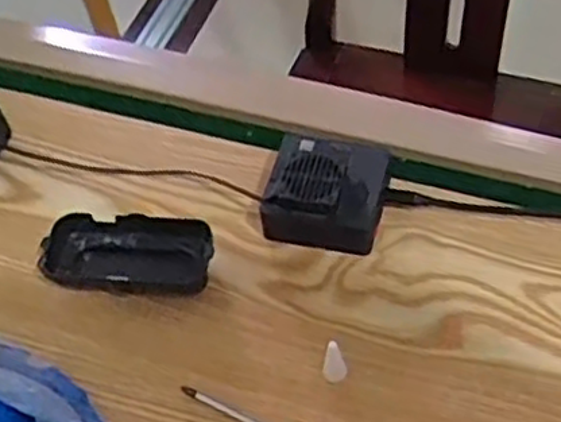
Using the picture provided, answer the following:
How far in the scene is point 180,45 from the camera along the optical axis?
200.6 cm

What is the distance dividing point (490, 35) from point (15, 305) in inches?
29.98

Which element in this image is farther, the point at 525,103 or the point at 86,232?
the point at 525,103

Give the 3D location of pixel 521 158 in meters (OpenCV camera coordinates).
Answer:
(0.183, -0.040, 0.630)

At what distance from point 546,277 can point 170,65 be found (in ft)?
1.168

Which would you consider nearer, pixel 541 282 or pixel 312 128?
pixel 541 282

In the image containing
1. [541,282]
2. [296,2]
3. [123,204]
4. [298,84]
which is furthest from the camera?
[296,2]

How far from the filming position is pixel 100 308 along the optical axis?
560 millimetres

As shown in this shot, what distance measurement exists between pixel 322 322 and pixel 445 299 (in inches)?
3.21

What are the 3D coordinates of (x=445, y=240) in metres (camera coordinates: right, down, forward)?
(0.113, 0.020, 0.568)

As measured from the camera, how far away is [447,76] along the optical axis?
114.9cm

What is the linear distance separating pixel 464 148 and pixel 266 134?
0.154 m

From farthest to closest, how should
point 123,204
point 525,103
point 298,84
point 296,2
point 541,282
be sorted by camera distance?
1. point 296,2
2. point 525,103
3. point 298,84
4. point 123,204
5. point 541,282

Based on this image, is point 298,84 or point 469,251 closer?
point 469,251

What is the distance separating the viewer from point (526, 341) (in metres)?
0.515

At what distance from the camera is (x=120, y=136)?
64.7 cm

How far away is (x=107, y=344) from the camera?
0.543 metres

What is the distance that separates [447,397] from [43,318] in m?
0.266

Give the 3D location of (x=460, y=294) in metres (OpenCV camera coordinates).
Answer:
(0.118, 0.055, 0.541)

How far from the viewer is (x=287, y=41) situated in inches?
69.46

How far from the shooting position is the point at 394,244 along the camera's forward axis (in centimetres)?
57.0

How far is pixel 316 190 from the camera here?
1.789ft

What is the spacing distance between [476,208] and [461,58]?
60.7 centimetres
